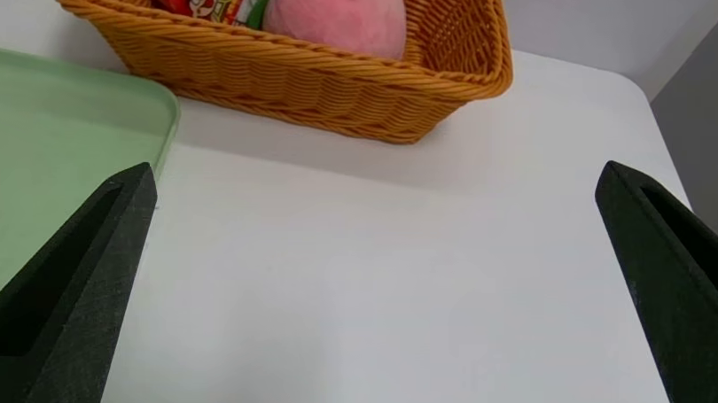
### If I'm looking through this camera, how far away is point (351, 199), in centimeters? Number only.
39.1

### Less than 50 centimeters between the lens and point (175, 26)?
yes

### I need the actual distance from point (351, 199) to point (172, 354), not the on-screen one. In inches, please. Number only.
6.2

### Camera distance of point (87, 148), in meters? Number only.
0.363

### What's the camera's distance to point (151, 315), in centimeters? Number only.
30.5

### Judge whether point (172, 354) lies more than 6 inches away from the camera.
yes

